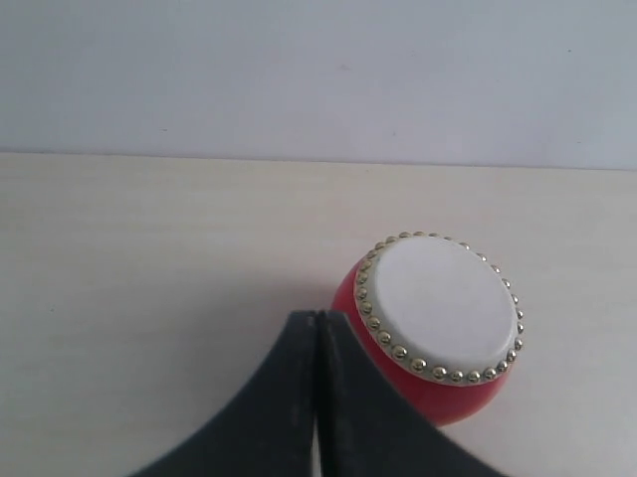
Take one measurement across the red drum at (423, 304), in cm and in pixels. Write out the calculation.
Actual span ≈ 12.9 cm
Edge pixels: (370, 251), (502, 383)
Span in pixels = √((502 − 370)² + (383 − 251)²) = 187 px
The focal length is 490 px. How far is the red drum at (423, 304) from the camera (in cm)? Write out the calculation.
Depth = focal length × actual span / span in pixels = 490 × 12.9 / 187 = 33.8 cm
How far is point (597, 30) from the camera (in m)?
0.51
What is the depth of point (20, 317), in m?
0.40
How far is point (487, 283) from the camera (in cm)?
36.8
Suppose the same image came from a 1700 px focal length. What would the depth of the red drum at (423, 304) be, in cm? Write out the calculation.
Depth = focal length × actual span / span in pixels = 1700 × 12.9 / 187 = 117.3 cm
